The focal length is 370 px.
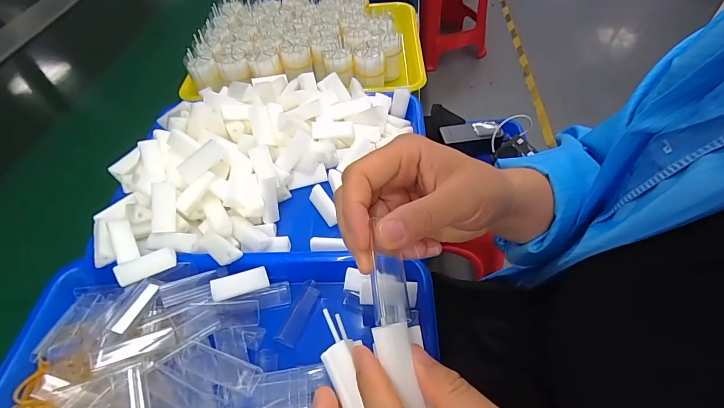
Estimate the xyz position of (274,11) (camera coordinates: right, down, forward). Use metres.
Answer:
(-0.133, -0.293, 0.566)

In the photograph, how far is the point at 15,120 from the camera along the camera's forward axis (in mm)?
978

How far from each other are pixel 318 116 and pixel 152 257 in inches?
8.83

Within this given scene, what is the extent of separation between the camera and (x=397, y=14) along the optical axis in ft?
2.116

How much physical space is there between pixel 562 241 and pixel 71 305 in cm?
41.7

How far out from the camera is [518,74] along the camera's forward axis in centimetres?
190.9

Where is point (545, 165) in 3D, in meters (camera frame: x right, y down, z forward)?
(0.140, -0.029, 0.284)

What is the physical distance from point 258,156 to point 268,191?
4.5 cm

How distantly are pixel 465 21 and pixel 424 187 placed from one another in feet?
7.369

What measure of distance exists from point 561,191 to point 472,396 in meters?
0.172

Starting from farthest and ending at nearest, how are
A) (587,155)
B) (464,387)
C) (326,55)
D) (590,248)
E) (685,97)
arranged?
(326,55) → (587,155) → (590,248) → (685,97) → (464,387)

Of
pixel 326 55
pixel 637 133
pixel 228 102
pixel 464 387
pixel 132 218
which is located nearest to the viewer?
pixel 464 387

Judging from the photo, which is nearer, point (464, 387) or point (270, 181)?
point (464, 387)

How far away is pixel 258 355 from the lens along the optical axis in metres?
0.296

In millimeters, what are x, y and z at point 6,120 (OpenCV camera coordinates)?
(-900, -211, 942)

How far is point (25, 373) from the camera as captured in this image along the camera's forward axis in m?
0.291

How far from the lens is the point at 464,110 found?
72.25 inches

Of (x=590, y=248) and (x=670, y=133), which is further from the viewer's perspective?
(x=590, y=248)

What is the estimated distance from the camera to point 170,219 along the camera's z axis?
0.354 meters

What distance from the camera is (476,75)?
179.3 cm

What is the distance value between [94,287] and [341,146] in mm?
278

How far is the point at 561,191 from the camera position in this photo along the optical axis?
0.890 feet

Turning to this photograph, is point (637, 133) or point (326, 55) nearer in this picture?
point (637, 133)
